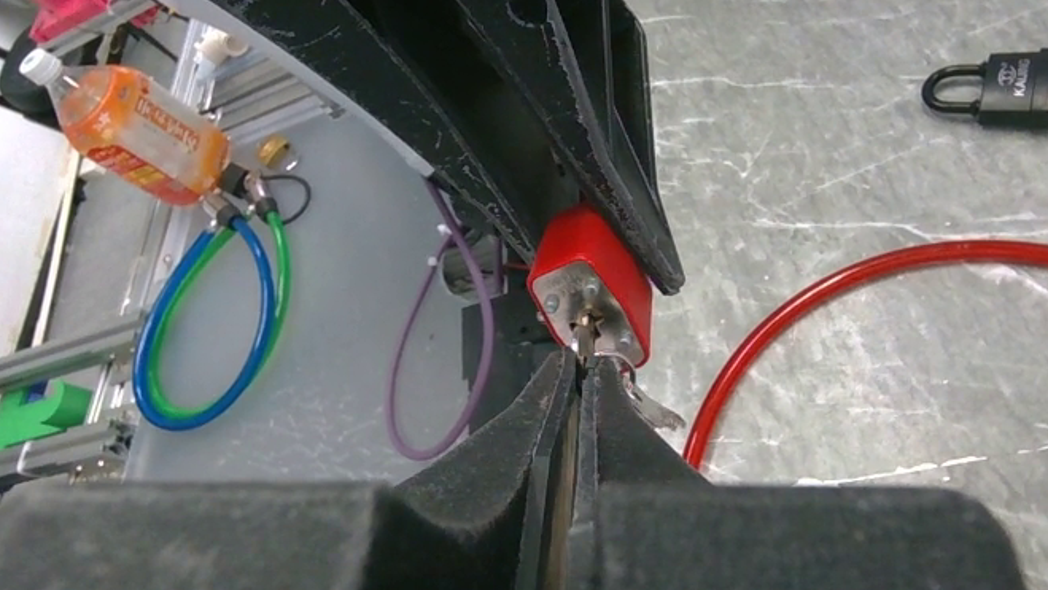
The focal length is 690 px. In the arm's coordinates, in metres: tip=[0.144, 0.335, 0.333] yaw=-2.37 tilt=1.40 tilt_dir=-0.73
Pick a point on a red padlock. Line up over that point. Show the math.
Red padlock: pixel (587, 282)
Where the gripper would land: (798, 564)
Error right in the picture ≈ 0.004 m
Error up in the picture ≈ 0.017 m
Picture right, in the arm's axes = (cos(yaw), sin(yaw)) = (cos(-2.37), sin(-2.37)) = (-0.717, -0.697)
Picture up, in the arm's axes = (-sin(yaw), cos(yaw)) = (0.697, -0.717)
Move = error right · picture right + error up · picture up = 0.004 · (-0.717, -0.697) + 0.017 · (0.697, -0.717) = (0.009, -0.015) m
New position = tip + move = (0.144, 0.335) + (0.009, -0.015) = (0.153, 0.320) m
Distance to move = √(0.009² + (-0.015)²) = 0.017 m
Lined up already (within 0.02 m)? 0.017 < 0.02, so yes
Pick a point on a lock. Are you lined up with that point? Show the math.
Lock: pixel (1018, 102)
Where the gripper would land: (798, 564)
Error right in the picture ≈ 0.187 m
Error up in the picture ≈ 0.276 m
Picture right, in the arm's axes = (cos(yaw), sin(yaw)) = (cos(-2.37), sin(-2.37)) = (-0.717, -0.697)
Picture up, in the arm's axes = (-sin(yaw), cos(yaw)) = (0.697, -0.717)
Move = error right · picture right + error up · picture up = 0.187 · (-0.717, -0.697) + 0.276 · (0.697, -0.717) = (0.058, -0.328) m
New position = tip + move = (0.144, 0.335) + (0.058, -0.328) = (0.202, 0.007) m
Distance to move = √(0.058² + (-0.328)²) = 0.333 m
Lined up (within 0.02 m)? 0.333 ≥ 0.02, so no
